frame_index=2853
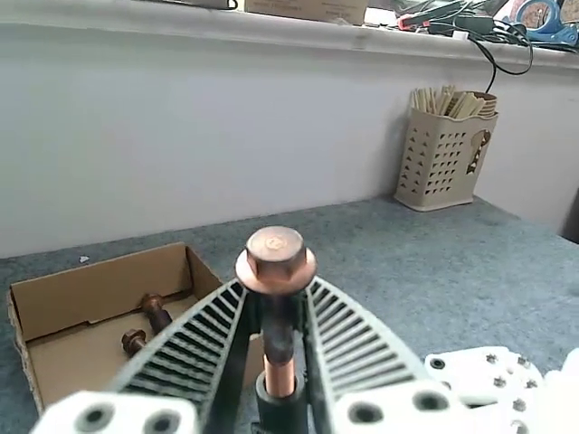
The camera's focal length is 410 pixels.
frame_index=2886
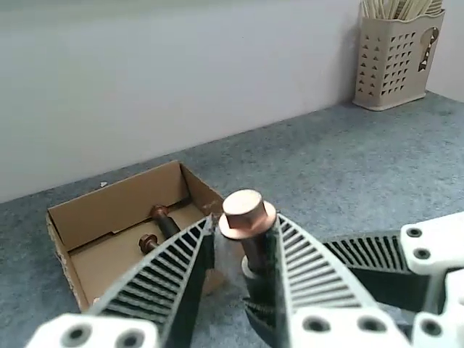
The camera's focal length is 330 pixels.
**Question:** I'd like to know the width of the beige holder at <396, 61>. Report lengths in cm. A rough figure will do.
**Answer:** roughly 14 centimetres

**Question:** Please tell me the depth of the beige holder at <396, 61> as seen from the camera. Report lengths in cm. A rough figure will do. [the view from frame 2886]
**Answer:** Its depth is about 58 centimetres.

